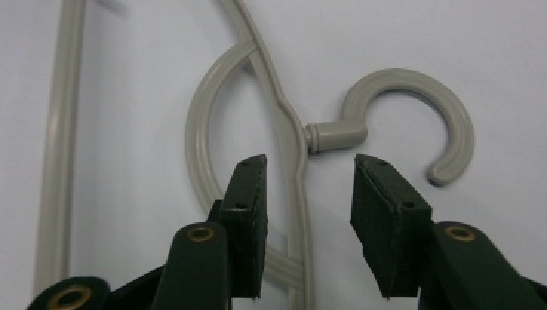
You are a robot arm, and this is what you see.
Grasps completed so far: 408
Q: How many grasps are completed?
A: So far, 408 grasps have been completed.
Q: At what distance from the camera does point (538, 149) appear? Measure in millimetres.
A: 147 millimeters.
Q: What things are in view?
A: A grey hanger with a curved hook lies on a white surface, with dark gripper jaws in front.
Q: Next, the distance between point (22, 45) and point (400, 272). Measure in millimetres.
A: 214 millimeters.
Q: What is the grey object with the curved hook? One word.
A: Hanger
Q: How far apart, point to point, are the point at (297, 206) and point (21, 239)? Measure in millimetres.
A: 116 millimeters.
Q: Okay, point (400, 272) versus the point at (297, 206): which one's closer to the camera?
A: Point (400, 272).
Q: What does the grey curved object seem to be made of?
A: Smooth plastic
